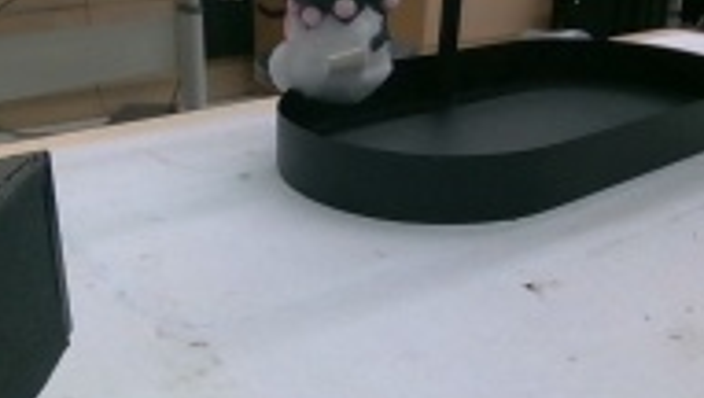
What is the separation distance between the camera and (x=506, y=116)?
471mm

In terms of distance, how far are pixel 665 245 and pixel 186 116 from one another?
27.9 centimetres

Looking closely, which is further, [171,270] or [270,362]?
[171,270]

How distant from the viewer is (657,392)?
8.91 inches

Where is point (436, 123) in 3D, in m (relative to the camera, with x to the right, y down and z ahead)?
(0.049, -0.044, 0.458)

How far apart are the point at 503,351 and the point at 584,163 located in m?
0.135

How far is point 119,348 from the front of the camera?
246mm

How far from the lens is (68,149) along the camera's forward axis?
416mm

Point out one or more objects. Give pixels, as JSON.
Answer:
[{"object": "black tray", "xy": [543, 134]}]

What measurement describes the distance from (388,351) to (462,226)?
0.319ft

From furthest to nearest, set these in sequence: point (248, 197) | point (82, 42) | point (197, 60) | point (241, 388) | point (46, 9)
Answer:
point (46, 9) > point (197, 60) > point (82, 42) > point (248, 197) > point (241, 388)

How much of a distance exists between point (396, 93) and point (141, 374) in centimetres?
27.3

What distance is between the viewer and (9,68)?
5.865ft

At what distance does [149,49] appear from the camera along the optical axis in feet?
6.551

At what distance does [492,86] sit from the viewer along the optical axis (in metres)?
0.519

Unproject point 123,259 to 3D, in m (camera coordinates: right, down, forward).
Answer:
(-0.085, 0.022, 0.300)

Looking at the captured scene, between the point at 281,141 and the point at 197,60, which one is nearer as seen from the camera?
the point at 281,141

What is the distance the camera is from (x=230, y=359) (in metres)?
0.242
